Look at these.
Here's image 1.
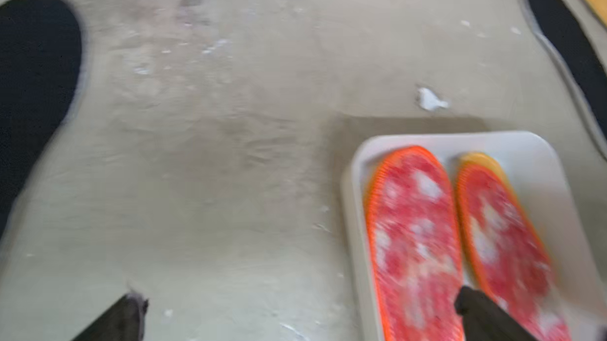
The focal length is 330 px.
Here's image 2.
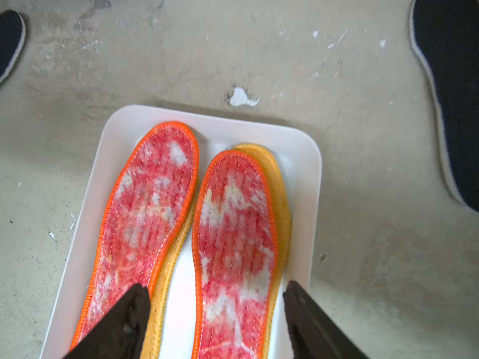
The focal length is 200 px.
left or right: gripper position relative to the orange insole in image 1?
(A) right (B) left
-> B
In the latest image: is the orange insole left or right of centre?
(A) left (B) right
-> A
